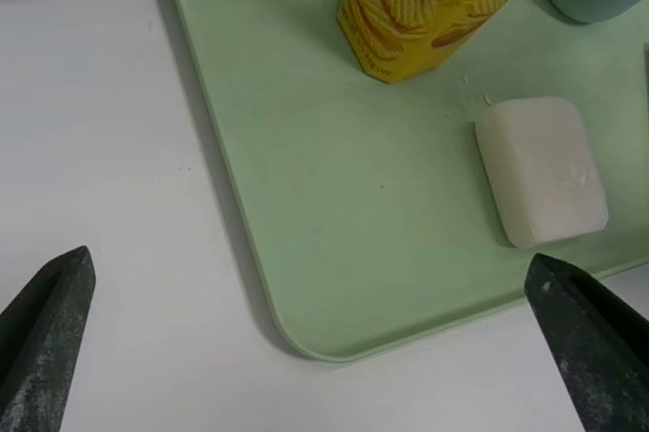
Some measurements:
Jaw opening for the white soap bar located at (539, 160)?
0.06 meters

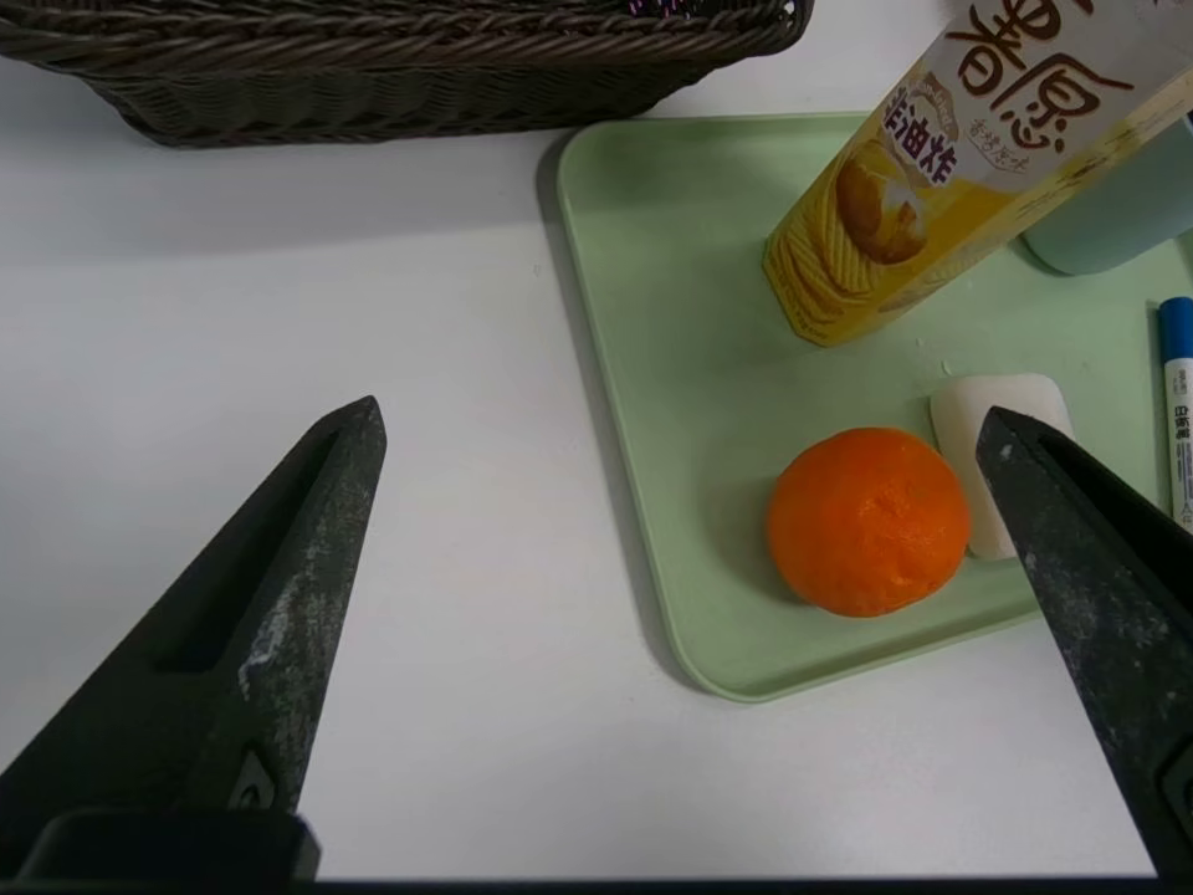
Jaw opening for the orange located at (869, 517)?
0.07 meters

